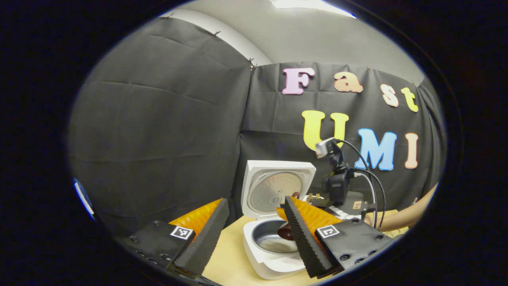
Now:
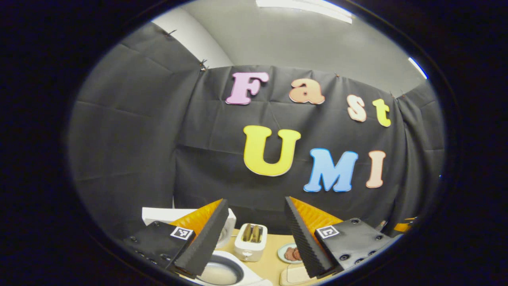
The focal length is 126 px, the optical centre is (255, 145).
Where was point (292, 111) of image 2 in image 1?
[339, 99]
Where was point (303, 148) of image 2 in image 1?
[351, 129]
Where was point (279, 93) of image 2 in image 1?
[326, 84]
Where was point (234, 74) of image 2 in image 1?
[284, 70]
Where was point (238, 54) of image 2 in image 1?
[275, 52]
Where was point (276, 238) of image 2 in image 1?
hidden
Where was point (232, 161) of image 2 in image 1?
[293, 141]
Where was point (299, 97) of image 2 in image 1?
[342, 87]
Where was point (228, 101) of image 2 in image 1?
[284, 91]
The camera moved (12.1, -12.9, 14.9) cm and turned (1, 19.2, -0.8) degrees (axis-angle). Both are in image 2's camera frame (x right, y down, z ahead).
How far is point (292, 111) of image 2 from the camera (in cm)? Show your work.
In image 1: (339, 99)
Lens distortion: too large to triangulate
Estimated depth ~ 78.1 cm
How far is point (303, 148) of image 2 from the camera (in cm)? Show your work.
In image 1: (351, 129)
Lens distortion: too large to triangulate
Estimated depth ~ 73.8 cm
